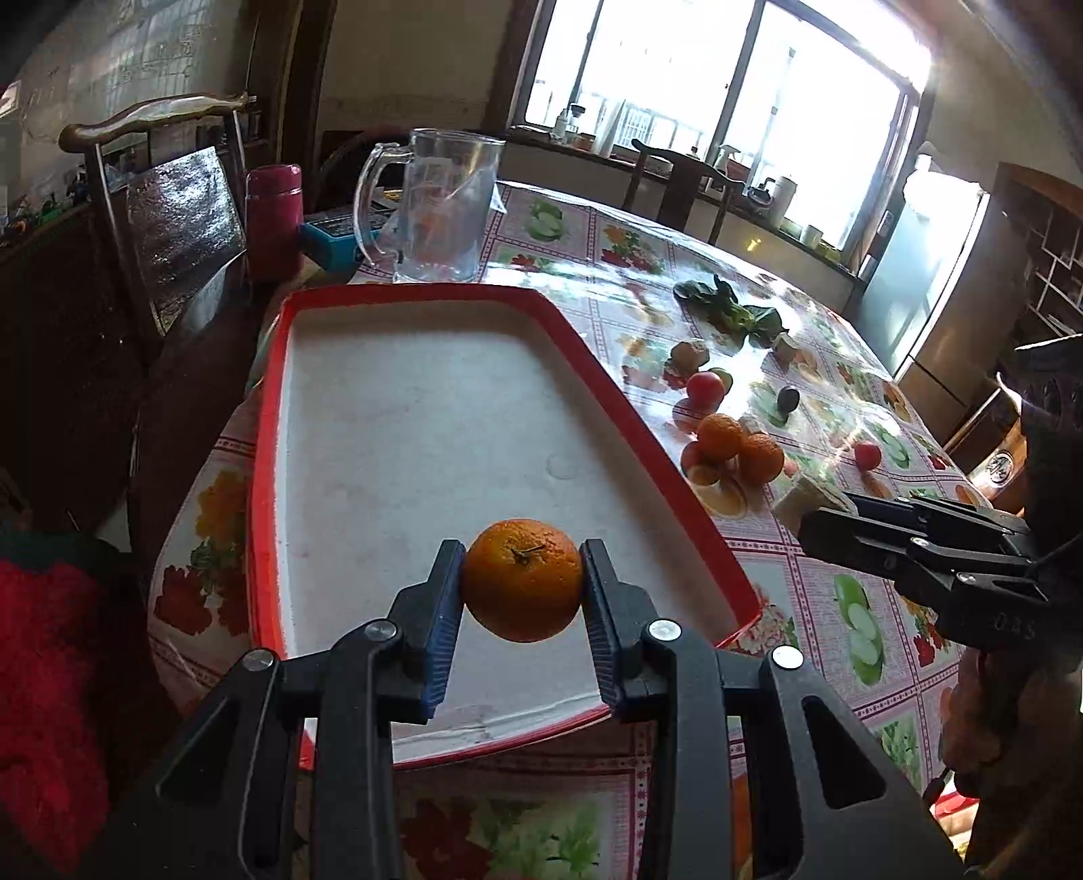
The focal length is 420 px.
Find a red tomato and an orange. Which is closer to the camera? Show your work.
Red tomato: pixel (704, 389), depth ≈ 30.8 cm
Orange: pixel (520, 569), depth ≈ 10.1 cm
Depths: 10.1 < 30.8
Closer to the camera: orange
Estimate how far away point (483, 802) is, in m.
0.111
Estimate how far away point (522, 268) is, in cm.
43.3
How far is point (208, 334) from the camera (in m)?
0.304
